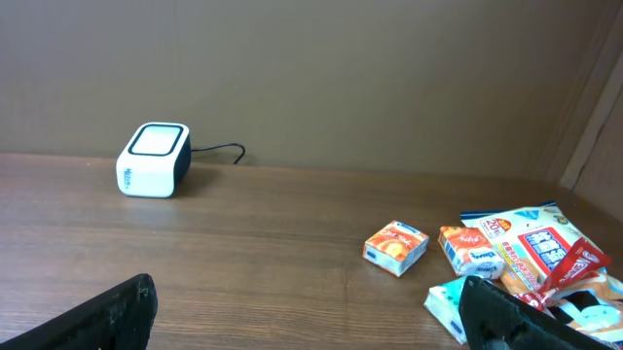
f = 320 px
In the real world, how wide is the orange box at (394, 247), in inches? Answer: 2.3 in
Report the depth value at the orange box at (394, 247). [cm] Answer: 37.5 cm
